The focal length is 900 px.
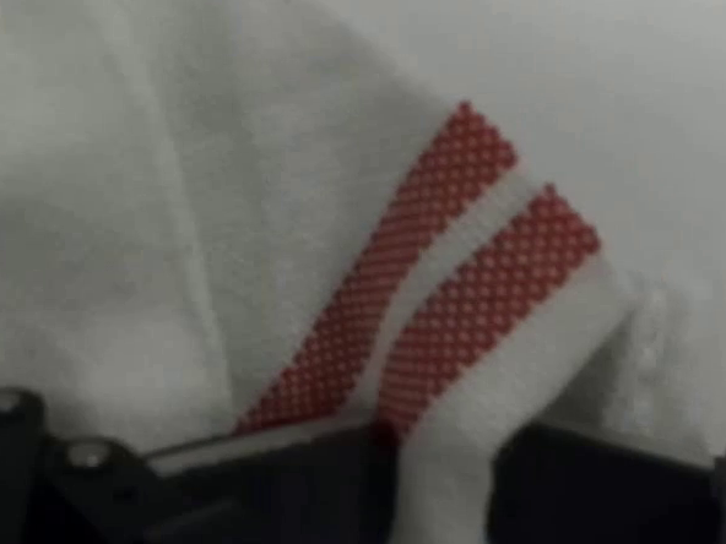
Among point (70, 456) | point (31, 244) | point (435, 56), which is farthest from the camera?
point (435, 56)

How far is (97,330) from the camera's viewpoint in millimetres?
133

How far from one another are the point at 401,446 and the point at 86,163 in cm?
6.5

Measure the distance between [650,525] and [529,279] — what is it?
1.46 inches

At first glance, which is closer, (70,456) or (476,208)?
(70,456)

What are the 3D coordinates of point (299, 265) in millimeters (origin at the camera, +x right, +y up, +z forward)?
(-10, 1, 142)

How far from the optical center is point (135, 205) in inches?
5.28

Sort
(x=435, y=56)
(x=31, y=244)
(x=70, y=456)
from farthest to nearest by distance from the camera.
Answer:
(x=435, y=56) → (x=31, y=244) → (x=70, y=456)

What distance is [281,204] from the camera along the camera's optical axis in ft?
0.462

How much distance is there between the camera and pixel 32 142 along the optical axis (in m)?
0.128

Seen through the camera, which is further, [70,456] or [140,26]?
[140,26]

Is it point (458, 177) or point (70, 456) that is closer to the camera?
point (70, 456)

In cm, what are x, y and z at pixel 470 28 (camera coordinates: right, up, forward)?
(1.7, 4.0, 15.2)

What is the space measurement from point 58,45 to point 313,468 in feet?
0.242

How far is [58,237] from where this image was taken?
0.130 meters

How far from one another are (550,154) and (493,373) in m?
0.039

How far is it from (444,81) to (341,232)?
3.0cm

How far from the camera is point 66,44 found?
132 millimetres

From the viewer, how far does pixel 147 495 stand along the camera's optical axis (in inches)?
3.99

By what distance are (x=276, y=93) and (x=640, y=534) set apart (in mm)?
82

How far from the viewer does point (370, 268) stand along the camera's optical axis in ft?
0.472

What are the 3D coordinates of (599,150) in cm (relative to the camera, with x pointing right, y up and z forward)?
(3.8, 2.0, 15.6)

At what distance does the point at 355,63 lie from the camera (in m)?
0.140
